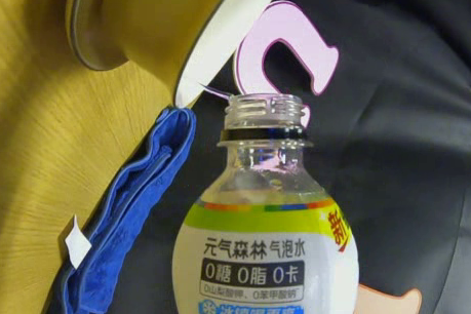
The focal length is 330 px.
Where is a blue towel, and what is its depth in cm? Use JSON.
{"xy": [175, 122], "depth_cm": 38.9}
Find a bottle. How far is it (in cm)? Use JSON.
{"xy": [267, 245], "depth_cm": 8.2}
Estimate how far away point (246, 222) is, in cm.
8.5
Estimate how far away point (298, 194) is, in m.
0.091
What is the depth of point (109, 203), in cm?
31.2
